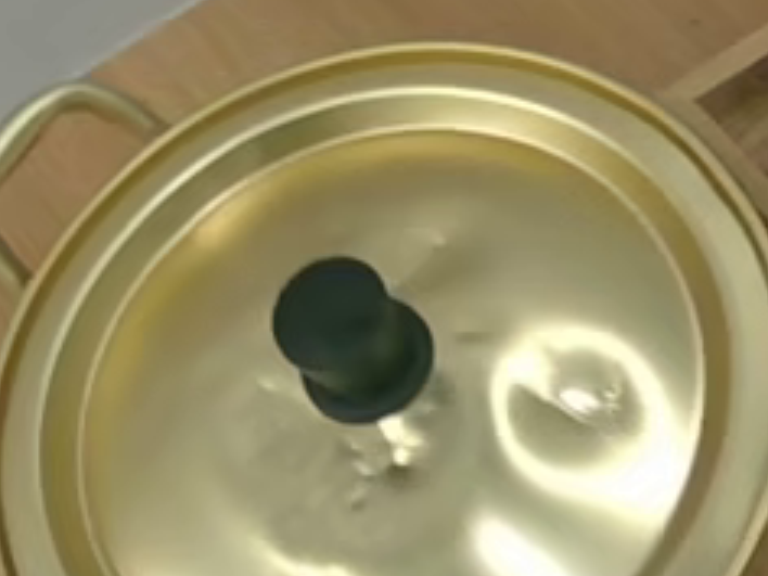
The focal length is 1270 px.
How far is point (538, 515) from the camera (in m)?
0.24
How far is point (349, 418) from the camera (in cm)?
25.0
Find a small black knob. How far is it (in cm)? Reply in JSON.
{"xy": [353, 336], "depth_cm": 23.4}
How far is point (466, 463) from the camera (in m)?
0.24
